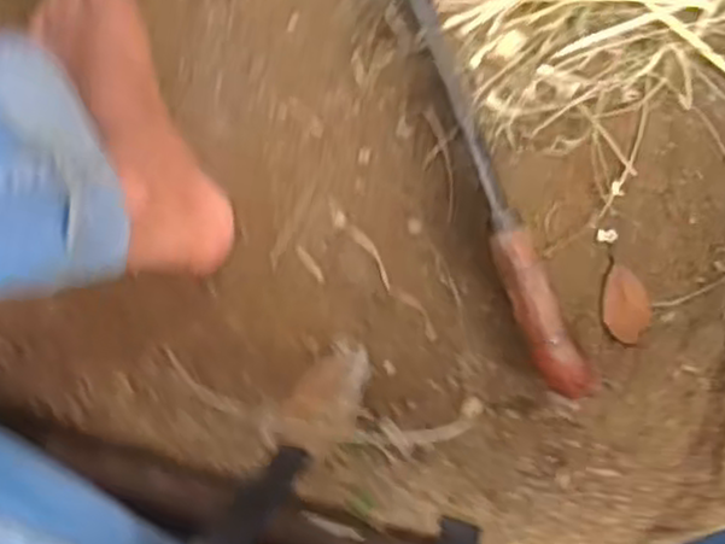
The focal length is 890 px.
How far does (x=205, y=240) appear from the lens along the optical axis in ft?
2.038

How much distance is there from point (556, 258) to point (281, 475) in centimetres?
24.7

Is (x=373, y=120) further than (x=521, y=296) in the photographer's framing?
Yes

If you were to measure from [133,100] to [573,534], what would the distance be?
435 mm

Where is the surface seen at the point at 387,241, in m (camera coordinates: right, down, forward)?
(0.020, -0.021, 0.645)

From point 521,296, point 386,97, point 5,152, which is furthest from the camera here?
point 386,97

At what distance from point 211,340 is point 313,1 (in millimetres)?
256

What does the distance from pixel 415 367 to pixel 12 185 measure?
0.301 m

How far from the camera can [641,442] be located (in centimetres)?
63.1

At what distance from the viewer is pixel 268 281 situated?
25.96 inches

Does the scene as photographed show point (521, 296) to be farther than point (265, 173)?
No

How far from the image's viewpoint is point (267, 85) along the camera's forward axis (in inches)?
25.37

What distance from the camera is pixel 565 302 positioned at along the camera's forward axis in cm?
62.6

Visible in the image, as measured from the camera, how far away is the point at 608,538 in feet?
2.109

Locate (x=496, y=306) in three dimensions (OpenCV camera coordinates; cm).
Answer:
(9.8, 2.6, 63.4)

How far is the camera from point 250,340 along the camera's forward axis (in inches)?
26.39

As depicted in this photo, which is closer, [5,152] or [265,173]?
[5,152]

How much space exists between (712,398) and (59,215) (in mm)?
447

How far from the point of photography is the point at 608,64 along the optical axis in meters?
0.602

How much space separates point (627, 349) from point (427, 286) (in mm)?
152

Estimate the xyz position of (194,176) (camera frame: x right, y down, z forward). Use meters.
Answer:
(-0.107, -0.062, 0.598)

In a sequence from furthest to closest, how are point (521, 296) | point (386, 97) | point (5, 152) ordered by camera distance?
point (386, 97) > point (521, 296) > point (5, 152)

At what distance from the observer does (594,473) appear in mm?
640
